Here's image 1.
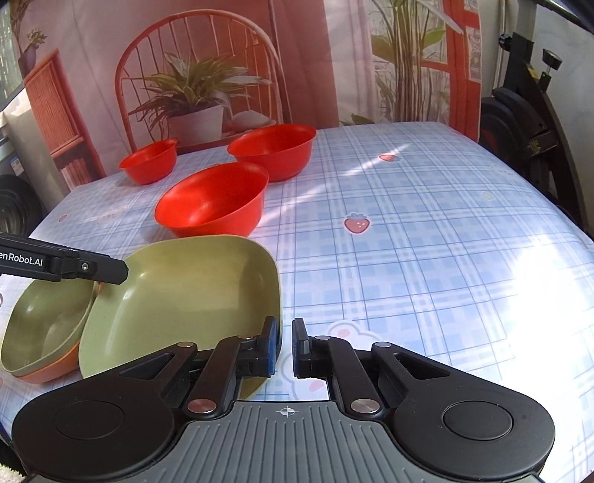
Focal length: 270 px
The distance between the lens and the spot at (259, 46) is 46.2 cm.
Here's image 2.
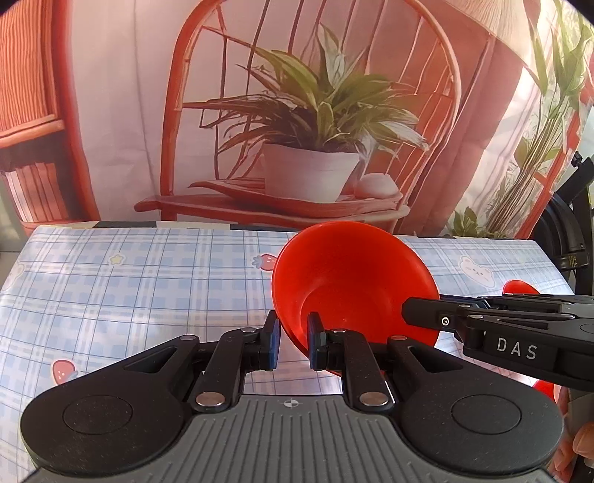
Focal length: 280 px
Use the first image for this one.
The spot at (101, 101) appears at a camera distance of 51.4 cm.
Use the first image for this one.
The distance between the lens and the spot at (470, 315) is 16.8 cm.
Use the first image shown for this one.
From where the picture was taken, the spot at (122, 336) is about 17.2 cm away.
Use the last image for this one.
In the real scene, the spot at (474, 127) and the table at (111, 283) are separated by 55.6 cm, point to point.
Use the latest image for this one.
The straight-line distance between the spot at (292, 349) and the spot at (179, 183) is 27.6 cm.
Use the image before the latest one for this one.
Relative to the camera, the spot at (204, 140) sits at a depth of 61.3 cm.
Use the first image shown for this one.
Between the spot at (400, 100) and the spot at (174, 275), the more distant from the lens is the spot at (400, 100).
